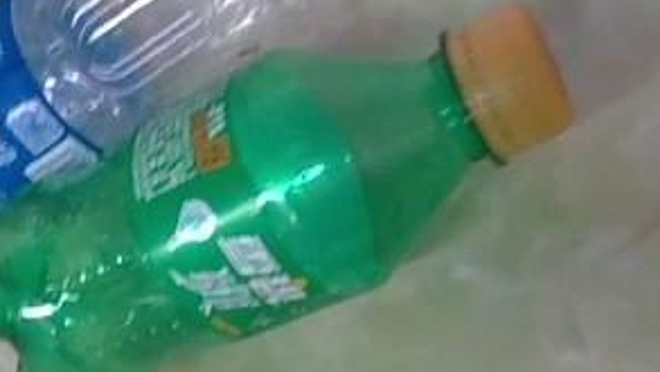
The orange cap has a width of 2.0 centimeters.
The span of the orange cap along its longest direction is 2.8 centimeters.
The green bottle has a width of 5.4 centimeters.
